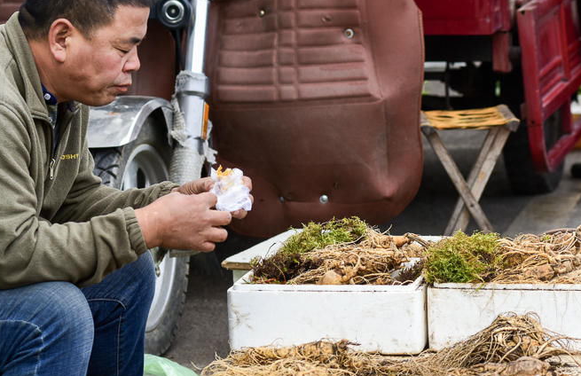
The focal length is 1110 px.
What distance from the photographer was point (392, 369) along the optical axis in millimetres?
2790

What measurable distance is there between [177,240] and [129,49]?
0.46 metres

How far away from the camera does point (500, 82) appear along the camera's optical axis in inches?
235

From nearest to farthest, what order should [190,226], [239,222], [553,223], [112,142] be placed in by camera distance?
[190,226]
[112,142]
[239,222]
[553,223]

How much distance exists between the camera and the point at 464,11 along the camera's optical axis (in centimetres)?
497

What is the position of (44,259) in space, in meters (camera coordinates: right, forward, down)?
(-0.53, 2.41, 0.15)

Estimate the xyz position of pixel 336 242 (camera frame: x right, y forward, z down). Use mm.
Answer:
(138, 3315, 163)

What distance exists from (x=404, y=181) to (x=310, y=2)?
31.4 inches

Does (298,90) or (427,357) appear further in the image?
(298,90)

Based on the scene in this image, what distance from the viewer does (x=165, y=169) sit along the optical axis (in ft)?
14.5

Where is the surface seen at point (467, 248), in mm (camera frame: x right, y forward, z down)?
(477, 3002, 164)

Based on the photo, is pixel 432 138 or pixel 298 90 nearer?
pixel 298 90

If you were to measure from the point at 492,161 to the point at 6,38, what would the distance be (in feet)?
9.87

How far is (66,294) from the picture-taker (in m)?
2.45

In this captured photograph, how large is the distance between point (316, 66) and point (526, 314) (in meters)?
1.81

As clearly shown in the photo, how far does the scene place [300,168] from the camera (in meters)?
4.46

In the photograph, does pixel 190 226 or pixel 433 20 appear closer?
pixel 190 226

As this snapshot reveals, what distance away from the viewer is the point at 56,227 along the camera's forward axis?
97.1 inches

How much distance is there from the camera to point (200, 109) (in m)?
4.24

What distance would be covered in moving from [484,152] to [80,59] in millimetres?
2930

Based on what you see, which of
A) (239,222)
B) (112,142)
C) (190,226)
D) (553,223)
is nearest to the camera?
(190,226)

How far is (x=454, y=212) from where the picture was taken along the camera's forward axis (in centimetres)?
517

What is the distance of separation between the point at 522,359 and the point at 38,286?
111 cm
